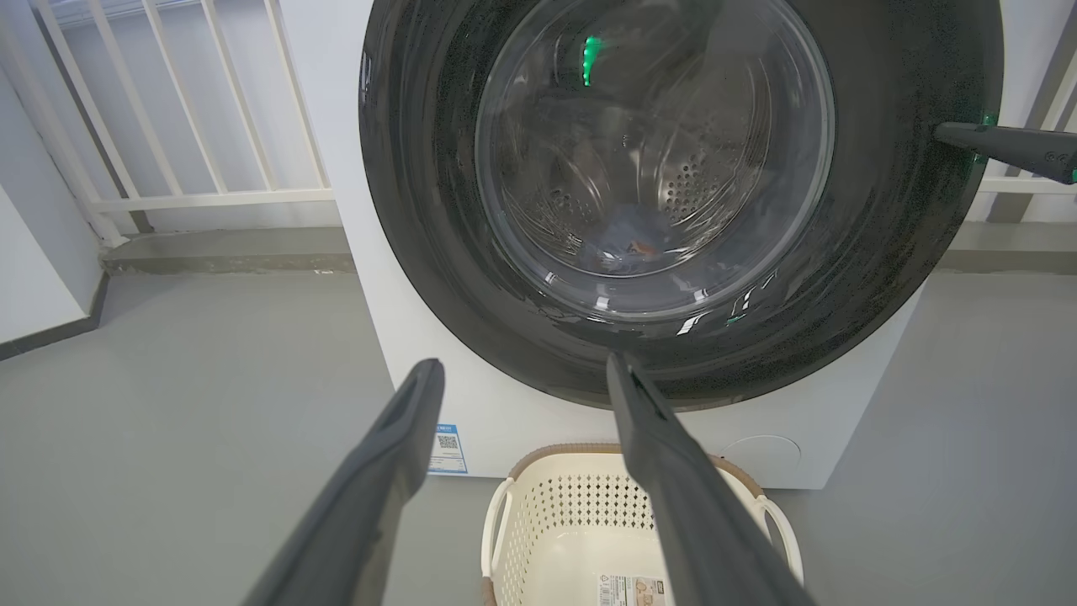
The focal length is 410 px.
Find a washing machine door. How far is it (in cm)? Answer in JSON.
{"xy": [420, 209], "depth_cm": 36.2}
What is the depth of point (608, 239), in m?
0.41
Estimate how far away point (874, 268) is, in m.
0.33
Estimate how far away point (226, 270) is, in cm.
125.7
